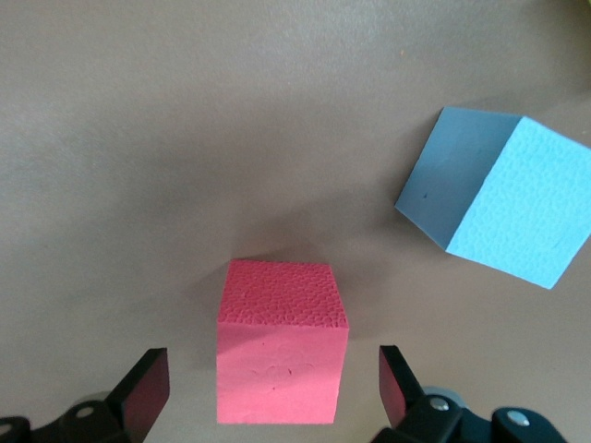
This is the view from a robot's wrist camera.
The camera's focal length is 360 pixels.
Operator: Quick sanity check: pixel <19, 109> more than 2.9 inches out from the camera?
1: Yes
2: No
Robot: 1: Yes
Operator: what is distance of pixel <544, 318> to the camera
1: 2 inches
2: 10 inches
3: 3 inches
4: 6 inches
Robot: 2: 10 inches
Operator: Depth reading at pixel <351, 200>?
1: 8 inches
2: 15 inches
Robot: 1: 8 inches
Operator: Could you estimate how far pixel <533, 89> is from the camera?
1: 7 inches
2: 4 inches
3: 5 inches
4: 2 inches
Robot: 1: 7 inches
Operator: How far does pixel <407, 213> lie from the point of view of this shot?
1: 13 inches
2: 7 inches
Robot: 2: 7 inches
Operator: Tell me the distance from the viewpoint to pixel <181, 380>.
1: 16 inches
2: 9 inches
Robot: 2: 9 inches
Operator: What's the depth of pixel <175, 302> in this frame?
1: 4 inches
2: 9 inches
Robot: 2: 9 inches
